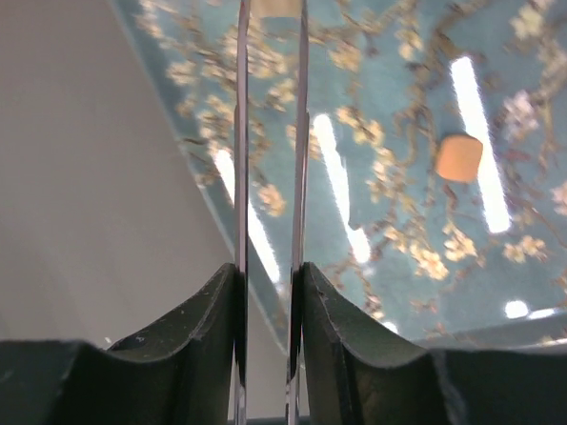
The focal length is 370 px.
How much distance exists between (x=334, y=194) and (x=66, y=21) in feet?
0.819

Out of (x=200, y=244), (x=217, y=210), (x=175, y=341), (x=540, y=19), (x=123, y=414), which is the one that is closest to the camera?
(x=123, y=414)

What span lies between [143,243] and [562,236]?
327 mm

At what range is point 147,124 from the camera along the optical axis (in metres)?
0.301

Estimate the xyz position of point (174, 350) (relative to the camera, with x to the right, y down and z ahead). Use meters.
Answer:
(-0.019, 0.024, 0.065)

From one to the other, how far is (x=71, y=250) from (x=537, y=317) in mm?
410

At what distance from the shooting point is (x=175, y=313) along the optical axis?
0.301ft

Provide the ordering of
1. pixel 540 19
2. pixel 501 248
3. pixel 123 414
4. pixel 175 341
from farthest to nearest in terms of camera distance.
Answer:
pixel 501 248 > pixel 540 19 > pixel 175 341 > pixel 123 414

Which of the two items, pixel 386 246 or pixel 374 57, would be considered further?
pixel 386 246

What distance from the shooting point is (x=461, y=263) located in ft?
0.872

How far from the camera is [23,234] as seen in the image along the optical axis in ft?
1.254

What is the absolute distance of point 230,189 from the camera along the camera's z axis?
11.66 inches

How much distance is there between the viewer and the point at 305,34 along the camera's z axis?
239mm

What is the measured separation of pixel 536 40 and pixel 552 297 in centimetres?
16.9

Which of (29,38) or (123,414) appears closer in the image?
(123,414)

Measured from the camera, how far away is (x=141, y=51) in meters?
0.280

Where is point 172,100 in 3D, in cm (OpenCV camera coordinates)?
(-8.5, -8.6, 28.5)

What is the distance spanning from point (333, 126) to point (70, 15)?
224 millimetres

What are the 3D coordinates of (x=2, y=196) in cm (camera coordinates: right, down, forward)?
(-28.6, -1.6, 37.2)

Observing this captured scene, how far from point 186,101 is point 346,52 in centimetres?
12.2

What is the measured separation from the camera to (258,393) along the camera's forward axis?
367mm

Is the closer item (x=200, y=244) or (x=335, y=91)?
(x=335, y=91)

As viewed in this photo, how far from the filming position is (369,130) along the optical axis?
0.252 meters
